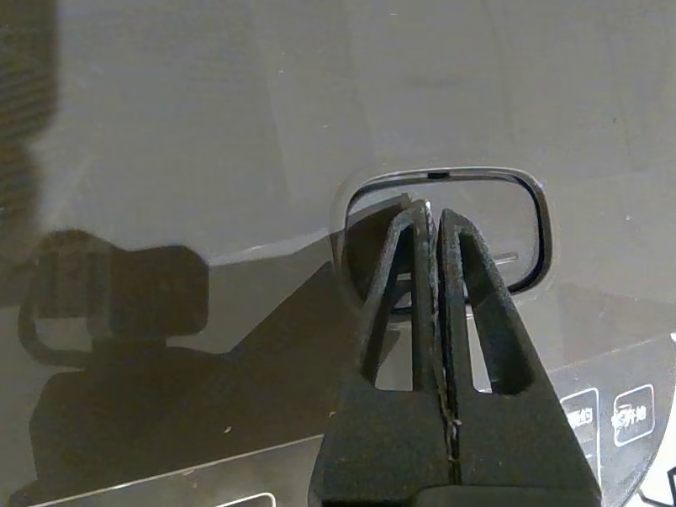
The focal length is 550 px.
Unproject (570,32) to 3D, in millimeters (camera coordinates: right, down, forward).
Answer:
(75, -71, 171)

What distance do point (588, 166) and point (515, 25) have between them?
0.05 metres

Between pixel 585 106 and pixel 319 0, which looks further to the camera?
pixel 585 106

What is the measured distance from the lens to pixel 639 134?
0.18 m

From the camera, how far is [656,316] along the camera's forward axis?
0.616 ft

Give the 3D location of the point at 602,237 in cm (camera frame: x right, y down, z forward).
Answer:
(8.8, -0.5, 17.7)

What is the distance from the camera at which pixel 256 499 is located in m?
0.13

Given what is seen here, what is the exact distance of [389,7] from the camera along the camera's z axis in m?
0.14

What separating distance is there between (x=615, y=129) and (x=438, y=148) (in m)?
0.07

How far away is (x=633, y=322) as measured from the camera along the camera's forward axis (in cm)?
18.4

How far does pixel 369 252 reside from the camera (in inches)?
5.59

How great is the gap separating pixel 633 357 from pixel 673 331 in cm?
2.1

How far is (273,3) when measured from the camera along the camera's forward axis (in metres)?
0.13

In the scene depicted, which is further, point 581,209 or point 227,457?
point 581,209

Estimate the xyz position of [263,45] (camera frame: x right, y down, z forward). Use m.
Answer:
(-0.017, -0.049, 0.131)

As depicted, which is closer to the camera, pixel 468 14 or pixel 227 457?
pixel 227 457

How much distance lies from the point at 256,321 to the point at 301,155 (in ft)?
0.14

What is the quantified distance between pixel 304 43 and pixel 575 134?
94 millimetres

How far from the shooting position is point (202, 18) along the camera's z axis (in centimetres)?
12.5

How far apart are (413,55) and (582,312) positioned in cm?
9.8

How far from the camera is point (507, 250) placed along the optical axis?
162mm
